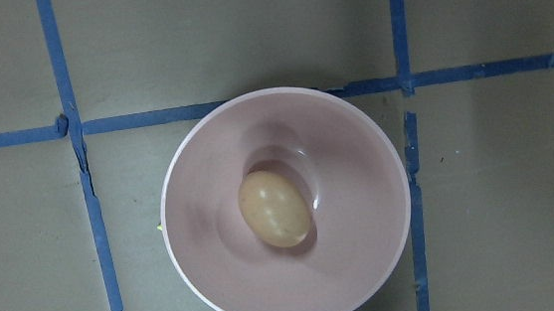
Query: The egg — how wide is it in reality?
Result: 41mm
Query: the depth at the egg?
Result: 307mm
